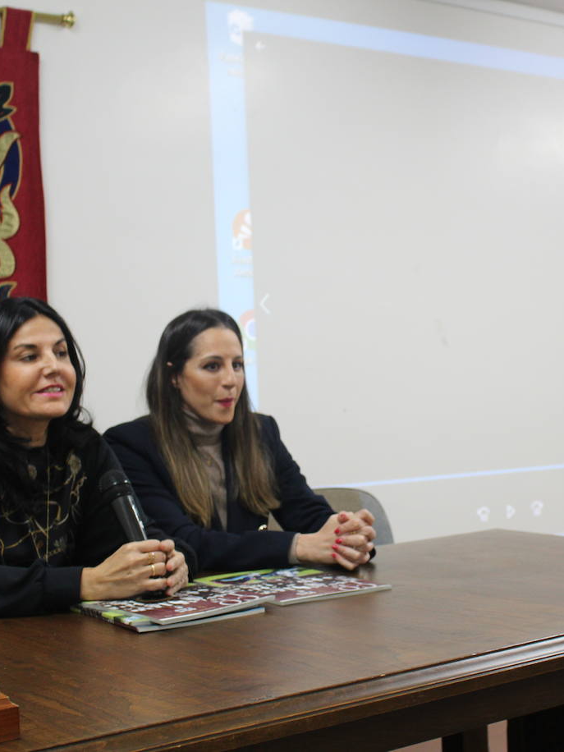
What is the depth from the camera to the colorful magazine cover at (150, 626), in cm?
167.5
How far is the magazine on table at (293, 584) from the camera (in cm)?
197.1
